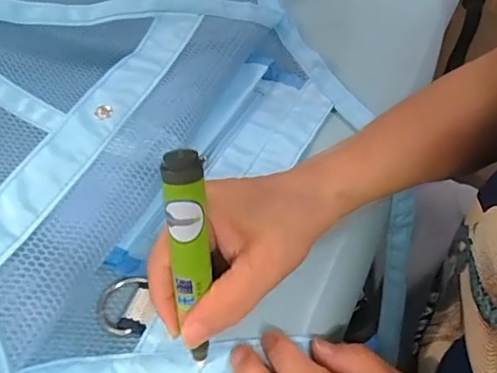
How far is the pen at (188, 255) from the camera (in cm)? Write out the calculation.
Opposite edges: (179, 148), (202, 361)
Real size across the view ≈ 10.5 cm
Apparent size = √((202 - 179)² + (361 - 148)²) = 214 px
Focal length ≈ 510 px
Depth = focal length × real size / apparent size = 510 × 10.5 / 214 = 25.0 cm
